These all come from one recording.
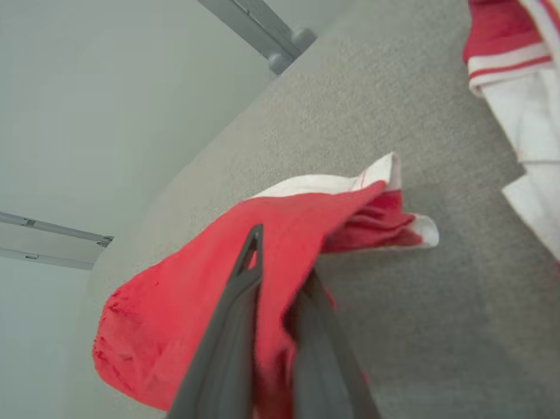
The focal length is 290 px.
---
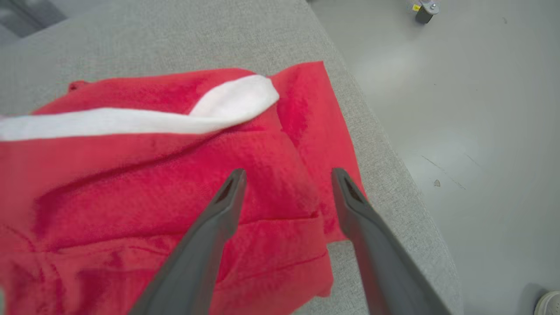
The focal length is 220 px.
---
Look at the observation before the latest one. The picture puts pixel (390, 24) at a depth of 18.5 cm.
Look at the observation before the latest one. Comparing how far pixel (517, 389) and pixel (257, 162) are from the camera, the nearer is pixel (517, 389).
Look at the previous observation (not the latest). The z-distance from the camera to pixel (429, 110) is 14.9 cm.
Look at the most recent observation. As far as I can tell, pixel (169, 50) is 17.3 cm from the camera.
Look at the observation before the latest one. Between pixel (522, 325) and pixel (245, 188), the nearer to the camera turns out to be pixel (522, 325).
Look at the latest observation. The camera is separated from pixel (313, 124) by 15.8 cm.
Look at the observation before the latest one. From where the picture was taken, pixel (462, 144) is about 13.4 cm away.
